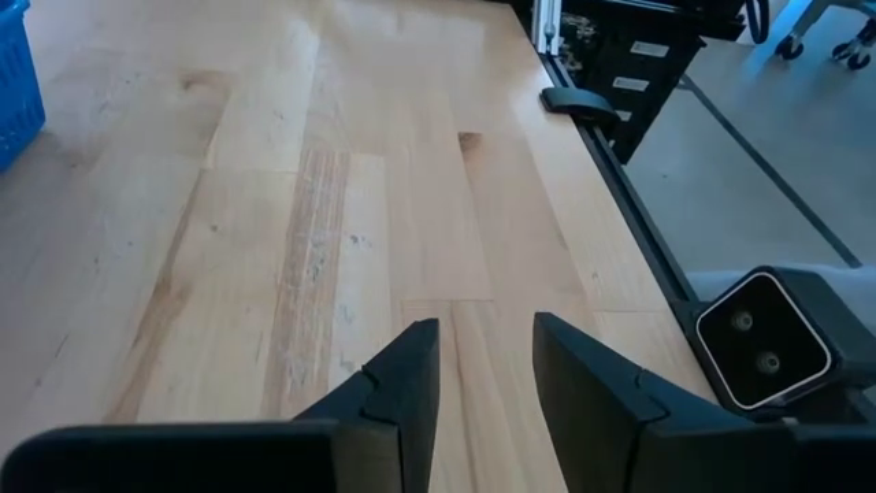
* **the black frame rail at x=602, y=151 separation from fingertips:** 23 centimeters
